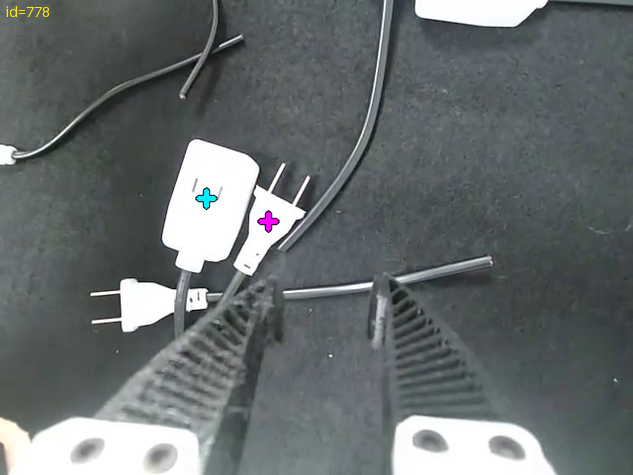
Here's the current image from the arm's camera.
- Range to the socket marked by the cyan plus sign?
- 7.7 inches.
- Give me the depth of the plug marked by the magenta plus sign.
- 7.8 inches.
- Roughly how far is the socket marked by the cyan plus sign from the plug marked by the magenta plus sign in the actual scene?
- 1.1 inches.
